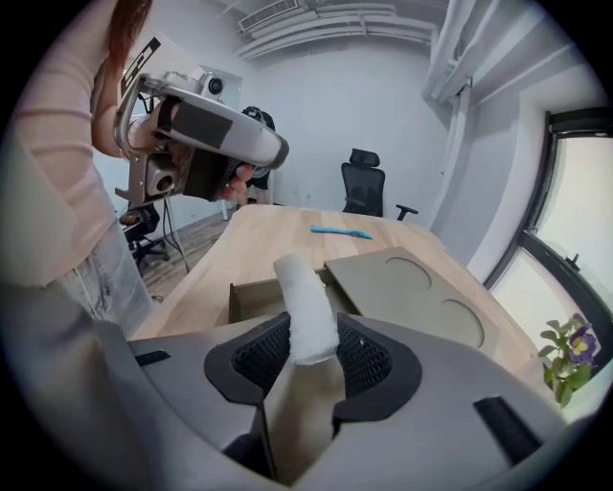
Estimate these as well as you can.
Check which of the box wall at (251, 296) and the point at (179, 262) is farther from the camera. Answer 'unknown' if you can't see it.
The point at (179, 262).
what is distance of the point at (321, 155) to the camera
~186.7 centimetres.
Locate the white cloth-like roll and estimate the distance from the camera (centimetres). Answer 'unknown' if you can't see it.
(302, 298), 10.6 centimetres
